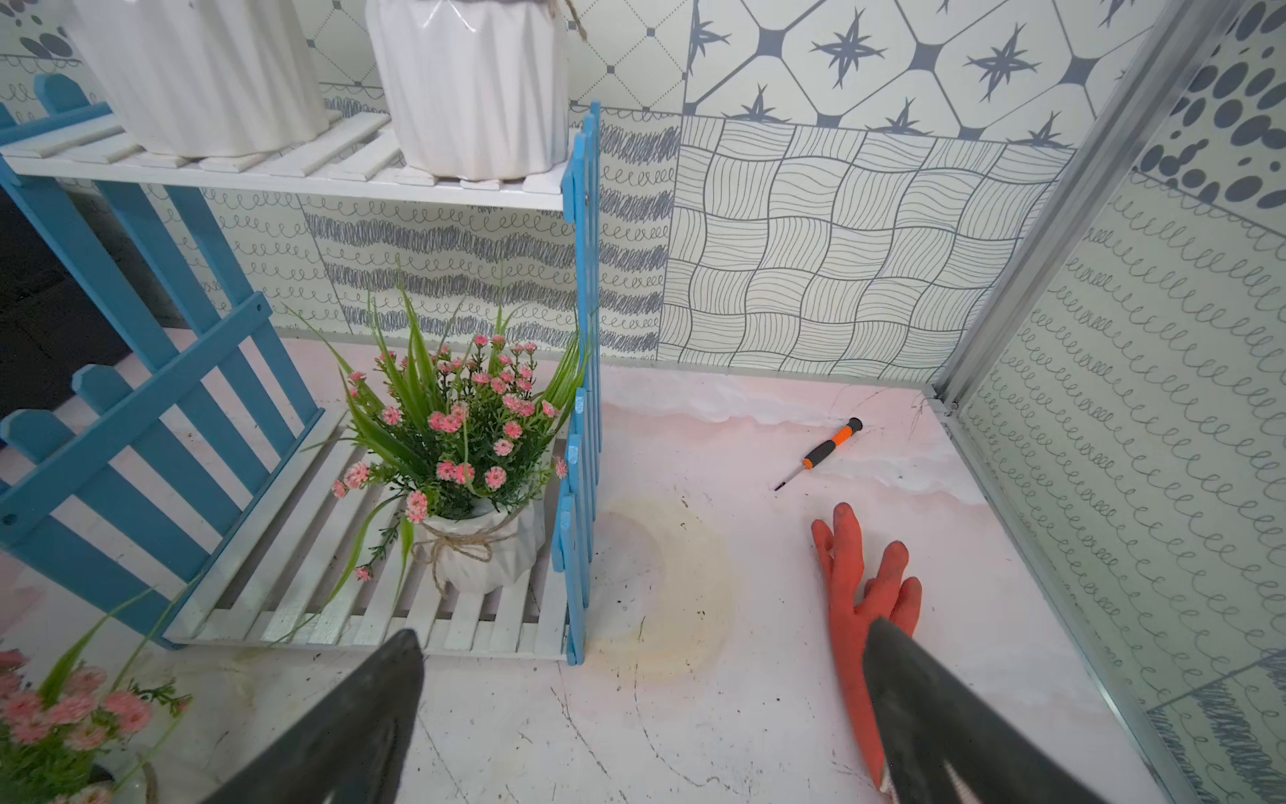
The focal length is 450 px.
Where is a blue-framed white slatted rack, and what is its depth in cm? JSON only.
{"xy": [256, 576], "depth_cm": 33.6}
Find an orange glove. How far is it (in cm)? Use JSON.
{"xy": [891, 598], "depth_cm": 34.1}
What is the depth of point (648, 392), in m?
0.544
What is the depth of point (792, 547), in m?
0.408
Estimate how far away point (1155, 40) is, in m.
0.376
